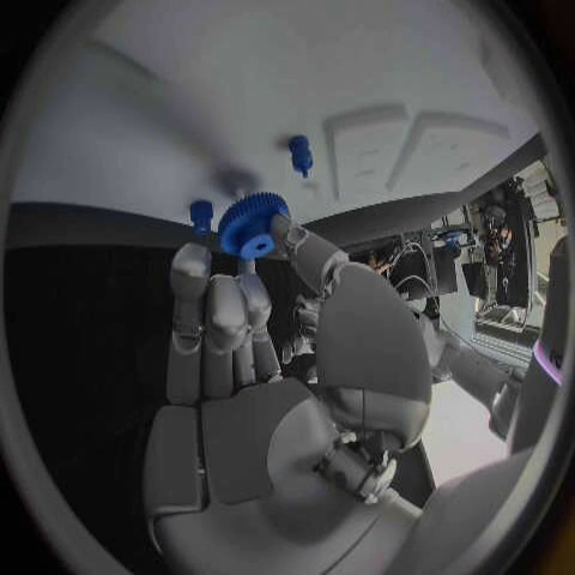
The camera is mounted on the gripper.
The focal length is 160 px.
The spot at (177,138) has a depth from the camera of 6.2 centimetres.
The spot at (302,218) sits 23.2 centimetres from the camera.
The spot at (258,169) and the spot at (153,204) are 9.2 centimetres apart.
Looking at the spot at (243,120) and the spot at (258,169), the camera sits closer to the spot at (243,120).
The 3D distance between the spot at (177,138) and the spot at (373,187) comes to 18.5 centimetres.
